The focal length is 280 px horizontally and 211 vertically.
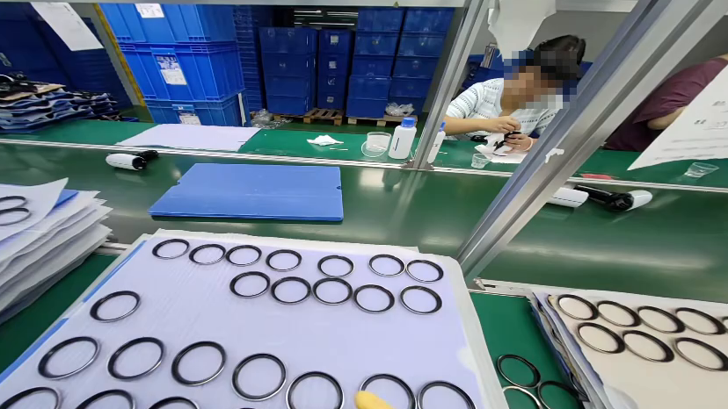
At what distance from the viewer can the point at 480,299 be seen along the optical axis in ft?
1.678

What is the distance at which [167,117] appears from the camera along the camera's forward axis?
1.474 meters

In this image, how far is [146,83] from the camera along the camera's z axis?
1328 mm

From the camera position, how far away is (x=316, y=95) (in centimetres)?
436.5

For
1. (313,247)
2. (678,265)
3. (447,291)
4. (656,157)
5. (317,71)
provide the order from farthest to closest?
(317,71)
(678,265)
(313,247)
(447,291)
(656,157)

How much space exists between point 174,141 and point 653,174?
1998 mm

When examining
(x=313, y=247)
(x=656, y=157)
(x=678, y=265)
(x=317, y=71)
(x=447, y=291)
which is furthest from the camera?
(x=317, y=71)

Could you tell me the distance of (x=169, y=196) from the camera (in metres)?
0.717

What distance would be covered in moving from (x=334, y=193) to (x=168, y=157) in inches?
27.94

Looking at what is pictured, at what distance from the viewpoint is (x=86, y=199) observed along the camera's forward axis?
0.460m

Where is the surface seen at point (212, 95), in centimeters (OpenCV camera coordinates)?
(-75.9, -71.7, 141.2)

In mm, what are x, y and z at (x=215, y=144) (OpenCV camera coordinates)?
(-627, -335, 1154)

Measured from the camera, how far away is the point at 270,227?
5.366ft

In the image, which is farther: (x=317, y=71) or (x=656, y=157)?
(x=317, y=71)

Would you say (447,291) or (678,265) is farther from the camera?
(678,265)

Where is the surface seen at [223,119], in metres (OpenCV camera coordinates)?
(-0.752, -0.598, 1.495)

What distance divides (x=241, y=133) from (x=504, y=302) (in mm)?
1317

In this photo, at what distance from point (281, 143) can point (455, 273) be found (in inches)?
41.65

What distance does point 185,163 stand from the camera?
3.288 feet

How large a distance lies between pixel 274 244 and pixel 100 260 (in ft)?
1.362

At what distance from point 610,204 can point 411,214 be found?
0.599 metres

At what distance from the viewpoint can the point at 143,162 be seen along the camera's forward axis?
0.903 meters
